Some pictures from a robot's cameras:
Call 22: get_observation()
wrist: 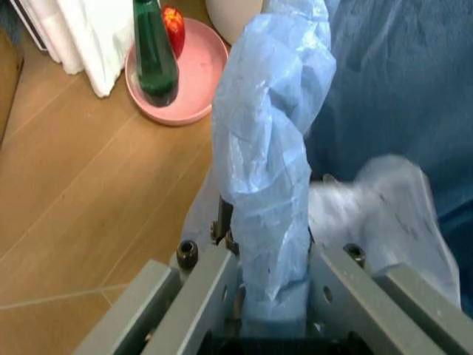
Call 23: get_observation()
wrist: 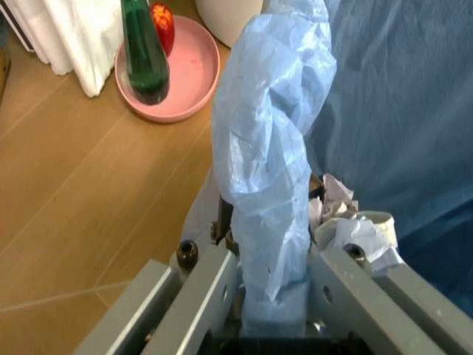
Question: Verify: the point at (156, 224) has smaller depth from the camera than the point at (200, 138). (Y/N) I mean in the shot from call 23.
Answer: Y

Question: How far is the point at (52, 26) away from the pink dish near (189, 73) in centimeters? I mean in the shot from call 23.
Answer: 24.6 cm

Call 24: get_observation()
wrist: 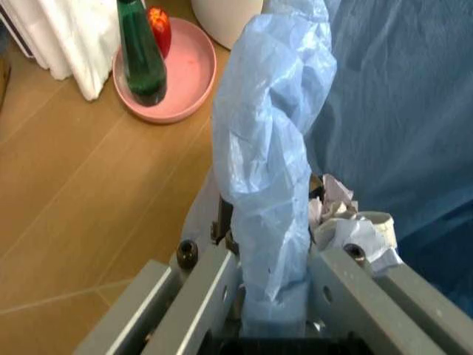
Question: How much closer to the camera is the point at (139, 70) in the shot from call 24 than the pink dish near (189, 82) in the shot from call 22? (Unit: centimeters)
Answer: 7.4 cm

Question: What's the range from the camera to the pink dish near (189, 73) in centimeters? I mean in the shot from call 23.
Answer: 52.1 cm

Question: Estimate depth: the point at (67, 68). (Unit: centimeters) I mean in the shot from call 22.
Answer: 49.1 cm

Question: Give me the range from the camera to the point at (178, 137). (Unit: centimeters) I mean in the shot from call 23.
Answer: 47.7 cm

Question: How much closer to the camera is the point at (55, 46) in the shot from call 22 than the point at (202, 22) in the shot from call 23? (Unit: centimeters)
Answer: 12.6 cm

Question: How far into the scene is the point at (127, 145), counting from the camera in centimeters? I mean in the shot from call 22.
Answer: 46.1 cm

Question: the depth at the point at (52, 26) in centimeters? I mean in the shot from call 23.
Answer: 42.0 cm

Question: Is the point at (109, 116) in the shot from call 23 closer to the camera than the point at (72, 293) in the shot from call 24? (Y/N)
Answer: N

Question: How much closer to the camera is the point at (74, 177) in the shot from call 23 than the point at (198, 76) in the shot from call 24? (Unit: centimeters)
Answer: 9.8 cm

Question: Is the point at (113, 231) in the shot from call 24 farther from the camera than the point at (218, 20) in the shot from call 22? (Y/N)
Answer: N

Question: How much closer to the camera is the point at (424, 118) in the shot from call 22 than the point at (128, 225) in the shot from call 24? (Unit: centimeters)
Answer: 22.9 cm

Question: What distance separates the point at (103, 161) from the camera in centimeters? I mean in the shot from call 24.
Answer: 45.3 cm

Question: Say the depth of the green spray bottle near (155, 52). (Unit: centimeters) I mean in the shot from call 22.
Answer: 41.8 cm

